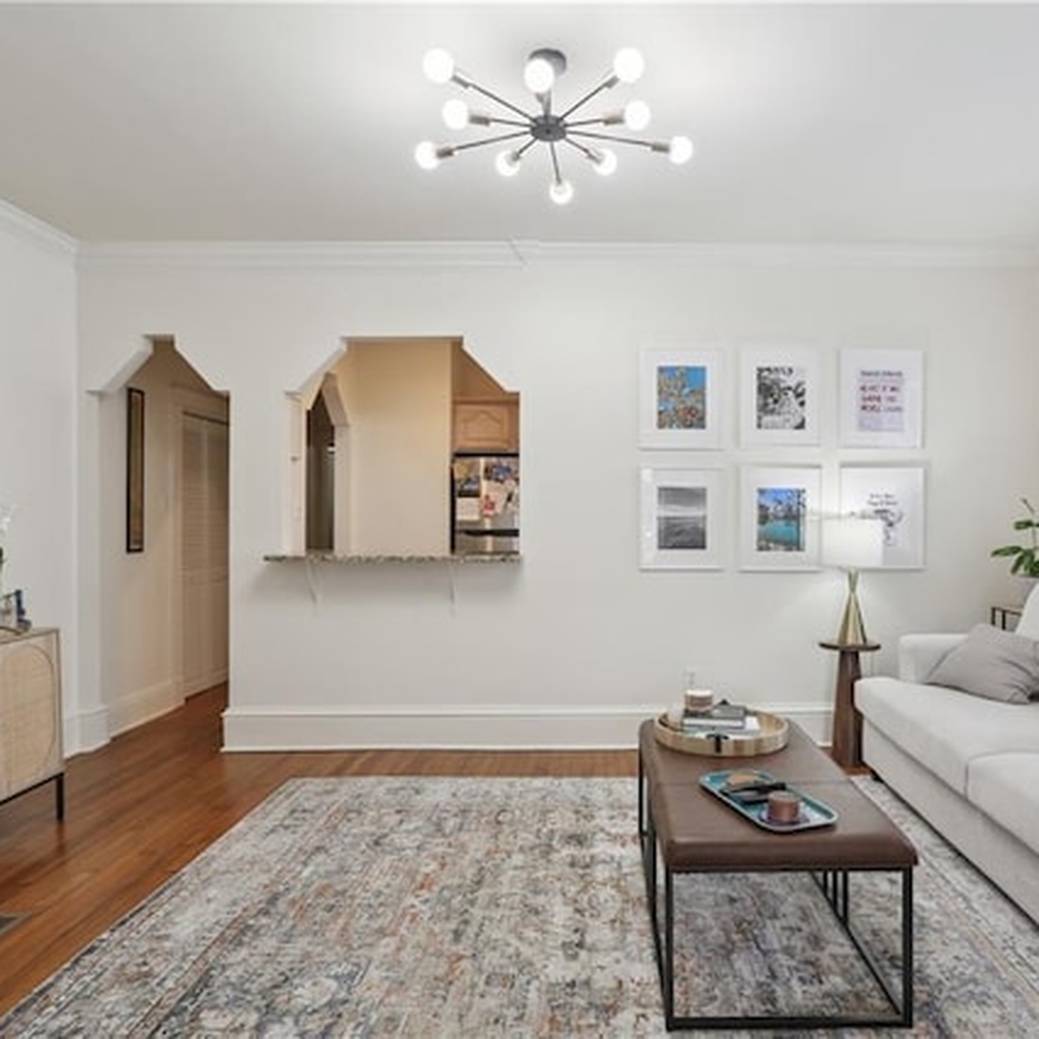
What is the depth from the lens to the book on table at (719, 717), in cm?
286.1
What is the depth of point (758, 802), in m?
2.21
